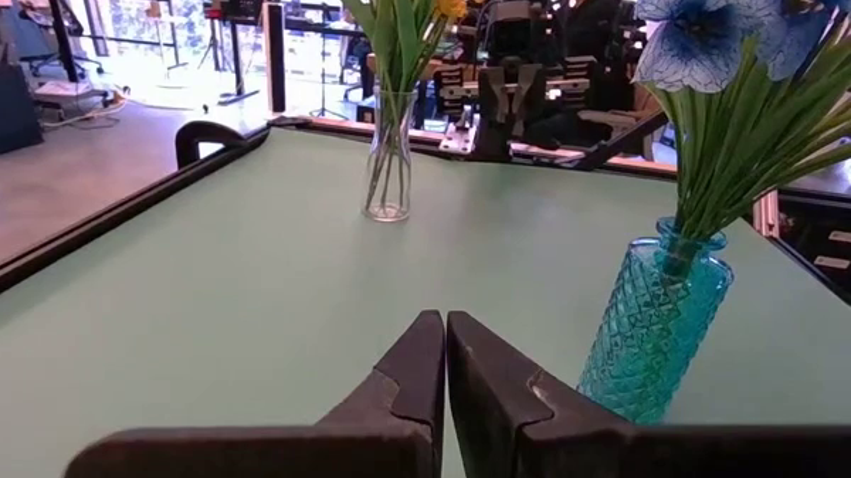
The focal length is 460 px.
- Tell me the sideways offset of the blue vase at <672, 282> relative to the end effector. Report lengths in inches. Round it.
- Close to 5 inches to the right.
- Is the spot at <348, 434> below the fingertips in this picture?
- Yes.
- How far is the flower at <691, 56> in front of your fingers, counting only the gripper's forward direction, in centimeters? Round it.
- Roughly 9 centimeters ahead of the tips.
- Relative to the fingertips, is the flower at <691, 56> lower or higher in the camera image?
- In the camera image, the flower at <691, 56> appears higher than the fingertips.
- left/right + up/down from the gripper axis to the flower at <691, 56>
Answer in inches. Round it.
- The gripper should go 4 inches to the right and 3 inches up.
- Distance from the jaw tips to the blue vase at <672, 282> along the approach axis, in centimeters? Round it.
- The blue vase at <672, 282>: 12 centimeters.
